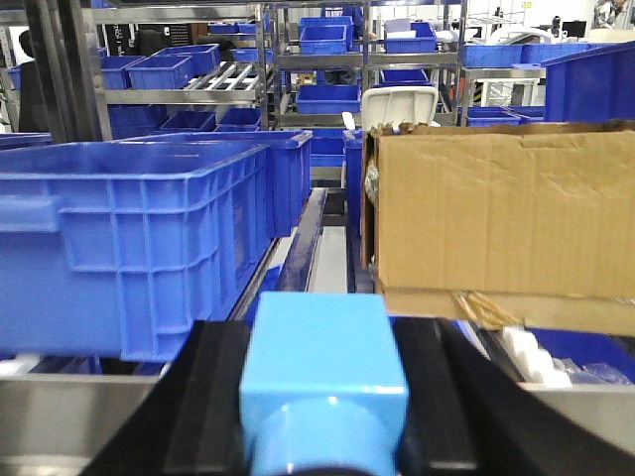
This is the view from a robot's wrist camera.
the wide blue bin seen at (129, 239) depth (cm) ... 40
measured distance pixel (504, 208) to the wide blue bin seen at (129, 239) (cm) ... 34
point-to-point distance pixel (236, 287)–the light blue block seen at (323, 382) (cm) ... 50
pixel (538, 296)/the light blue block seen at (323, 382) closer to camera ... light blue block seen at (323, 382)
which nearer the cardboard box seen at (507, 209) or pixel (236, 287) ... cardboard box seen at (507, 209)
